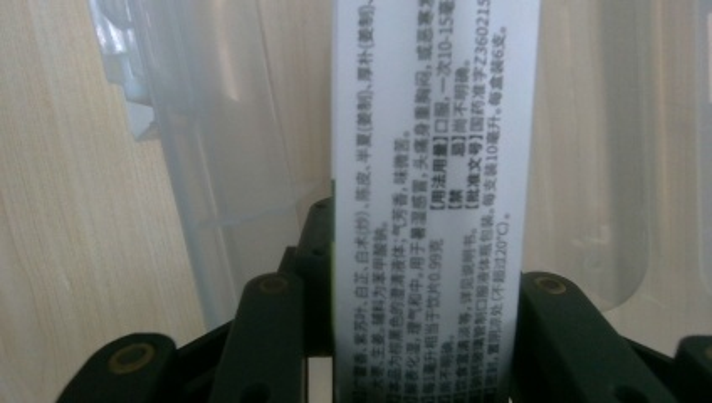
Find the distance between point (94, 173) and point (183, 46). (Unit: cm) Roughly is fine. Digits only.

8

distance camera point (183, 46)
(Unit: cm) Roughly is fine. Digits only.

17

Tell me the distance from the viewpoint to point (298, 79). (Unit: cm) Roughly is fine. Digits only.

18

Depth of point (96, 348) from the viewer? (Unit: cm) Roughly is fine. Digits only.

20

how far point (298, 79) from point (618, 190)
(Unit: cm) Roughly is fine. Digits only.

17

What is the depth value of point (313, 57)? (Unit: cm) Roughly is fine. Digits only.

18

